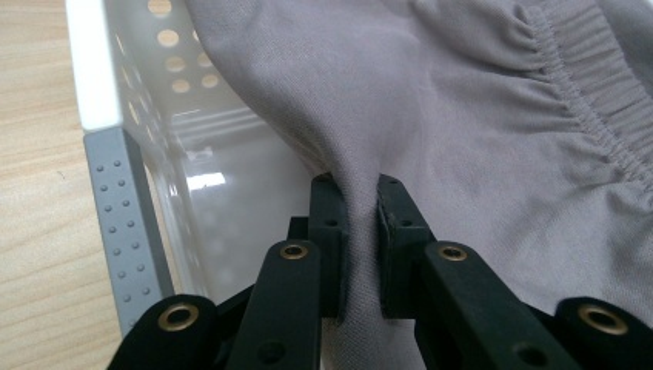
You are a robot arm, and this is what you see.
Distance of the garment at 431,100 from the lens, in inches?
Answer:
6.9in
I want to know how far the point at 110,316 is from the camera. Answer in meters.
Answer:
0.146m
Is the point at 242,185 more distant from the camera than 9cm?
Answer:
yes
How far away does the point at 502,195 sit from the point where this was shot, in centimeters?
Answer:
16.1cm
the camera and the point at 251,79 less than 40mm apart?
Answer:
no
